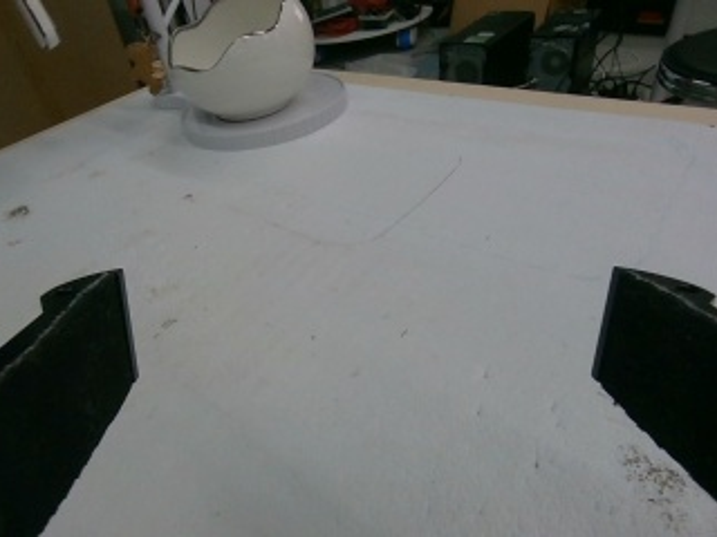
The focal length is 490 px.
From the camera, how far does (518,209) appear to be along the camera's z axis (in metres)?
0.31

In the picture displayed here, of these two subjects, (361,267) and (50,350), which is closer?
(50,350)

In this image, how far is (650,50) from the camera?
2.09 m

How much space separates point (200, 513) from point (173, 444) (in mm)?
35

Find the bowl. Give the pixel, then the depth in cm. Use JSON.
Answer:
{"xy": [243, 54], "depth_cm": 38.4}

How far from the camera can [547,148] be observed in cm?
36.2

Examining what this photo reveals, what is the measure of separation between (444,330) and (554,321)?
50 mm

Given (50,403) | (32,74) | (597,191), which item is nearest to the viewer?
(50,403)

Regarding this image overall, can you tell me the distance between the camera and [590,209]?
0.30 metres

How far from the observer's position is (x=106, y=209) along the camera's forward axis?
0.37m

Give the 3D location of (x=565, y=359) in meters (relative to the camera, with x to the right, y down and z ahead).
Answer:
(0.088, 0.039, 0.217)

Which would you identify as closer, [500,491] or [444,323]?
[500,491]

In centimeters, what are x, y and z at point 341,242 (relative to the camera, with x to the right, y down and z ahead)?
(-1.1, -1.6, 30.0)

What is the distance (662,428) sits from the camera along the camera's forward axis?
8.3 cm

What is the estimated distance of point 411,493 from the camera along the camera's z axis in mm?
176

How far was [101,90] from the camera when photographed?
1.78m

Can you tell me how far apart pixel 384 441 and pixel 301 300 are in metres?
0.10

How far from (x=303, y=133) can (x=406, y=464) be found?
0.32 m
